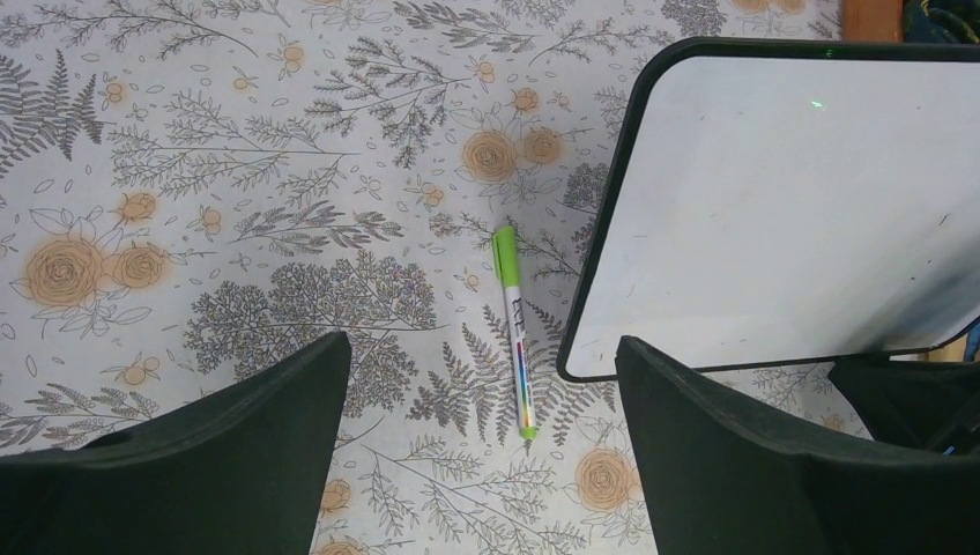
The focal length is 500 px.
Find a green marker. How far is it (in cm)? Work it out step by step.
Location: (516, 326)
Edges: (503, 227), (525, 440)
Apparent size = √((525 − 503)² + (440 − 227)²) = 214 px
Actual size ≈ 14.2 cm
Distance from the camera = focal length × actual size / apparent size = 500 × 14.2 / 214 = 33.2 cm
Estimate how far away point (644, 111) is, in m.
0.186
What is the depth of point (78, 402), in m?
0.287
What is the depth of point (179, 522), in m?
0.067
